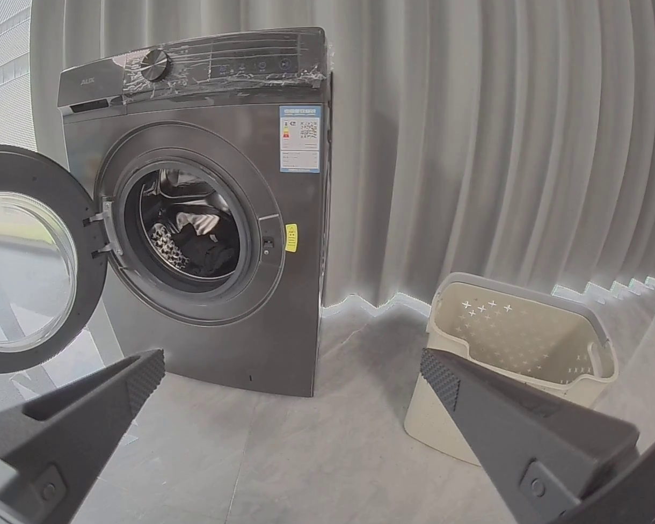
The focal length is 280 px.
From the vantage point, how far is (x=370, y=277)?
1.07m

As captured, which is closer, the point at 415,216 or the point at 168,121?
the point at 168,121

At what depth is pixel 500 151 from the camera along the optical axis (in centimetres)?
83.3

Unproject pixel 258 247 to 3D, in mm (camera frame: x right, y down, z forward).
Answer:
(-131, -26, 522)

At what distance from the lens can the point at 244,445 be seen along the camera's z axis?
23.55 inches

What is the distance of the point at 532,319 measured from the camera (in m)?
0.60

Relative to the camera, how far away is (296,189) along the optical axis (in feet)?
1.50

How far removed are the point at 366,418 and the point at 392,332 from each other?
36.2cm

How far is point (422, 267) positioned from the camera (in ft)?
3.50

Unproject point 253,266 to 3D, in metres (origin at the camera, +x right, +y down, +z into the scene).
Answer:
(-0.146, 0.010, 0.542)

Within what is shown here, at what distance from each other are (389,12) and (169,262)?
3.157 feet

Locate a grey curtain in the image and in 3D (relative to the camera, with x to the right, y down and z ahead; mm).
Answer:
(475, 15), at (483, -710, 592)

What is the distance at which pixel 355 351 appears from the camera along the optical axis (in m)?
0.91

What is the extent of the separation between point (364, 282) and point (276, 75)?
85.1 cm

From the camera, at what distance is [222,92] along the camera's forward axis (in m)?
0.38

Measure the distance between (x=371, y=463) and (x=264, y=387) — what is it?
32.2 centimetres

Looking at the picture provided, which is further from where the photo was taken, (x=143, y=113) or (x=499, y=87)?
(x=499, y=87)

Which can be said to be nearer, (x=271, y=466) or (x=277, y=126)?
(x=277, y=126)
